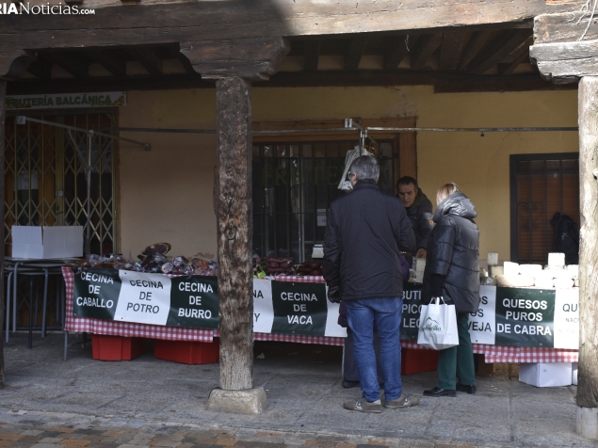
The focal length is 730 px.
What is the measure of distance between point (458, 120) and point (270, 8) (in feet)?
11.5

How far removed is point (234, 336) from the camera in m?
5.71

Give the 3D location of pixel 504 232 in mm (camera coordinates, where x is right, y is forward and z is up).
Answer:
(2355, 8377, -103)

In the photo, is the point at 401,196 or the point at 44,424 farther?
the point at 401,196

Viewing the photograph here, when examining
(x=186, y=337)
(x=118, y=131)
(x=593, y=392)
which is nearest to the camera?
(x=593, y=392)

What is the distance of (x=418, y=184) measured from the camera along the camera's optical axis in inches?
335

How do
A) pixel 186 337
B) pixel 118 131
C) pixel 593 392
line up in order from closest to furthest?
pixel 593 392, pixel 186 337, pixel 118 131

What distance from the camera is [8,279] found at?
26.9 feet

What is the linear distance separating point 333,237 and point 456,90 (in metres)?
3.60

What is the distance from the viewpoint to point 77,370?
713 cm

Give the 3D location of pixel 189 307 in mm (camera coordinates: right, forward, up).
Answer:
(-1055, 7069, -805)

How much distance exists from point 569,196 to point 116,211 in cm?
539

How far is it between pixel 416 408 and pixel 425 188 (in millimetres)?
3390

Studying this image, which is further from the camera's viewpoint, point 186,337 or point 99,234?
point 99,234

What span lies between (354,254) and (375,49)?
135 inches

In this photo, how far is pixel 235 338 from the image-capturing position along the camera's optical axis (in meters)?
5.71

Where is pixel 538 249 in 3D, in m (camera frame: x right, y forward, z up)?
(2.75, 8.38, -0.30)

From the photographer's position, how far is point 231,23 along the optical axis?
573cm

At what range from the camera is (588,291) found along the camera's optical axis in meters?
5.05

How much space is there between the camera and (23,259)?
814 centimetres

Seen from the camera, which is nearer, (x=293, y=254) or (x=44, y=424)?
(x=44, y=424)

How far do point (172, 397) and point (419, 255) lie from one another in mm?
2633

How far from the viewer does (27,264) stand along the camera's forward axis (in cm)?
813
